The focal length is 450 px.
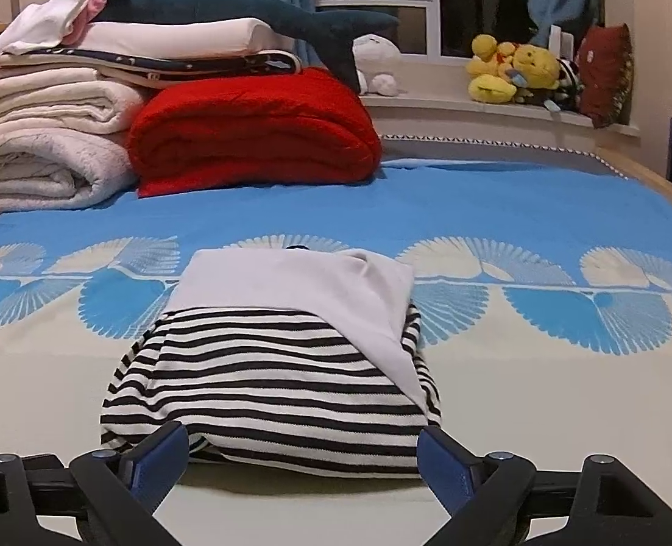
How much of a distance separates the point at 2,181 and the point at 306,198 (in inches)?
33.89

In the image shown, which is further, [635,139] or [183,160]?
[635,139]

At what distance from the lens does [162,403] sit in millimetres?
324

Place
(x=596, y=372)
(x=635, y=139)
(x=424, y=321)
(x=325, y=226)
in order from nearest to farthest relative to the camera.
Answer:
1. (x=596, y=372)
2. (x=424, y=321)
3. (x=325, y=226)
4. (x=635, y=139)

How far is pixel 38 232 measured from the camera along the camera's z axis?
0.867m

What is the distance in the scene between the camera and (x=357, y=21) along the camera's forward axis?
0.986m

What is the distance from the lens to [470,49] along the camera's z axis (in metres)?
2.074

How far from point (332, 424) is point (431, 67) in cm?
202.9

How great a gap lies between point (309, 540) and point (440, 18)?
235.0cm

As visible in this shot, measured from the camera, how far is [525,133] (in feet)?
4.594

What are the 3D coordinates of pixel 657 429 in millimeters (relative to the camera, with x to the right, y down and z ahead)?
(320, 142, 348)

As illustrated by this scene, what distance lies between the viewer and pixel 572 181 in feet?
3.504

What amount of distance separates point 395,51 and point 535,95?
518 mm

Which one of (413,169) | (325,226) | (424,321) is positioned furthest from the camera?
(413,169)

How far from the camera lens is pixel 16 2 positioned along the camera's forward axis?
123.9 cm

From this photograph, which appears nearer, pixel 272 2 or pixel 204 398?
pixel 204 398

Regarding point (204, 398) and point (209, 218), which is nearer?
point (204, 398)

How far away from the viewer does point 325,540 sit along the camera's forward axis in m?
0.269

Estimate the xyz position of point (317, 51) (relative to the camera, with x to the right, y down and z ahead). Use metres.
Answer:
(-0.041, -0.576, 1.086)

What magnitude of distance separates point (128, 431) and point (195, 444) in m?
0.059

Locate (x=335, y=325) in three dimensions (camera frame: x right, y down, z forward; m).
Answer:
(0.000, 0.043, 0.379)

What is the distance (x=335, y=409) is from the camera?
1.047 ft

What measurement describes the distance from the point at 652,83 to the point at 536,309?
125.2cm
